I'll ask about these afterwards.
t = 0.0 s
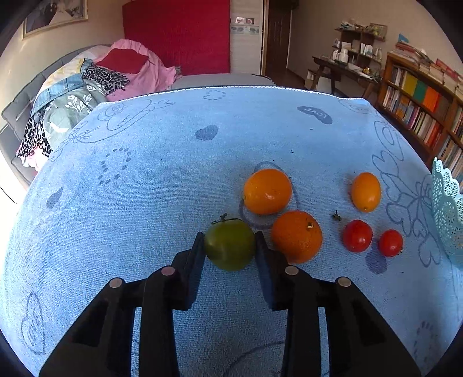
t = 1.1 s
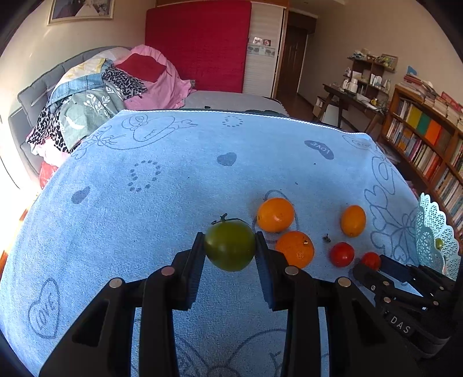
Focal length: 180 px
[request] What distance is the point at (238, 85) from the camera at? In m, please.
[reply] 2.56
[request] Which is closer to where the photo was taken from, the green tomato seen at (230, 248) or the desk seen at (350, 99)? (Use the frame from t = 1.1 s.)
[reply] green tomato
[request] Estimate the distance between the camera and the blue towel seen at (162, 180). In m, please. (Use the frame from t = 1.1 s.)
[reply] 0.23
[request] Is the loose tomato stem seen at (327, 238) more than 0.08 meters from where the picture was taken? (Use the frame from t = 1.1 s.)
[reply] Yep.
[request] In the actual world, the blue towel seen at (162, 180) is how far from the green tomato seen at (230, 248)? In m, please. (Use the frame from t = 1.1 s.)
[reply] 0.16
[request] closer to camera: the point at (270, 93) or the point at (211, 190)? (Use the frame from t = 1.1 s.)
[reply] point at (211, 190)
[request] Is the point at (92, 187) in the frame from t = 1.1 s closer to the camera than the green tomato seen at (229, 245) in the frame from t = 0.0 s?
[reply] Nope.
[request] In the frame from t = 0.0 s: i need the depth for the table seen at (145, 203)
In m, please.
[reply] 0.15
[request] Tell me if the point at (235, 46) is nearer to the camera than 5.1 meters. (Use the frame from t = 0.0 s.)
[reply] Yep.
